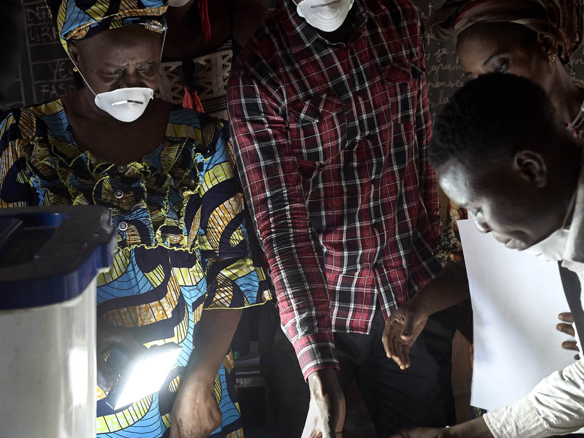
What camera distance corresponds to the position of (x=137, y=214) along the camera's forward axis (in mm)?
1443

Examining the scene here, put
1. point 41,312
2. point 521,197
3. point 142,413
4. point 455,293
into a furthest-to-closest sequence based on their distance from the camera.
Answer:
point 455,293
point 142,413
point 521,197
point 41,312

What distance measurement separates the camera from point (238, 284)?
4.95 feet

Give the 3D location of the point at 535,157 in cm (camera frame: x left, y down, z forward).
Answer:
(-30, -8, 102)

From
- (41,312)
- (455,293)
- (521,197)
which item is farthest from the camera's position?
(455,293)

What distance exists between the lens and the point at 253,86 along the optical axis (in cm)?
167

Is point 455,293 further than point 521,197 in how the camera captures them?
Yes

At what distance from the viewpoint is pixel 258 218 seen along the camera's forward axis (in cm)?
161

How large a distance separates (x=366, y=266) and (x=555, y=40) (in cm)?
60

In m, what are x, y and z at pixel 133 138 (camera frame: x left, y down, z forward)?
(0.31, -0.16, 1.56)

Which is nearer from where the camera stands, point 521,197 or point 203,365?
point 521,197

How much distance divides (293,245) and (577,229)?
0.67 meters

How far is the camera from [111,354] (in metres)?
1.28

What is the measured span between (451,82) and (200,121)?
1.60m

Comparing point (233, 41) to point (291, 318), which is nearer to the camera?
point (291, 318)

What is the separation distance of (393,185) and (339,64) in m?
0.29

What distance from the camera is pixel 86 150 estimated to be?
1505 millimetres

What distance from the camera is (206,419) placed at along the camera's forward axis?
1.42 metres

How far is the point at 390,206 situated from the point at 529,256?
0.38 m

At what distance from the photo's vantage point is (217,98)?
1.87 meters

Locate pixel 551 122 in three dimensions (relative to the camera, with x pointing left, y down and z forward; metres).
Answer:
(-0.33, -0.12, 1.05)

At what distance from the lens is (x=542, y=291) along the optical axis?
1.47 metres

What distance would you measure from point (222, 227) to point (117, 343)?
12.3 inches
